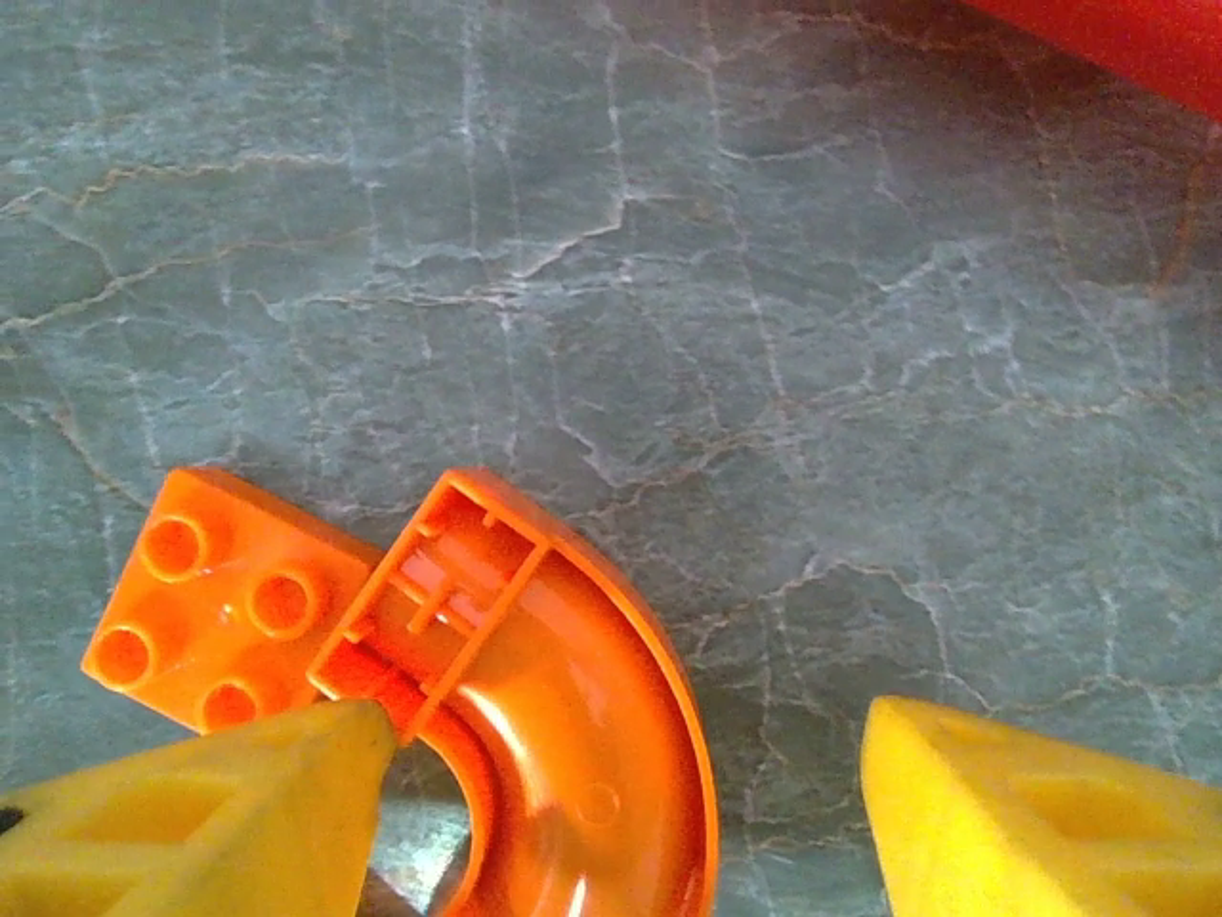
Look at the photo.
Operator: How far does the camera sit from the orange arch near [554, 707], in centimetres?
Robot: That's 10 cm.
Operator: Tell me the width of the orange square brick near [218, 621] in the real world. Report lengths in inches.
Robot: Close to 1 in.
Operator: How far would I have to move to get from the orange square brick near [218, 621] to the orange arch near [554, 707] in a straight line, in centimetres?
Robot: About 5 cm.
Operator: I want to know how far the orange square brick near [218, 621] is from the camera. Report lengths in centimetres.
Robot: It's 10 cm away.
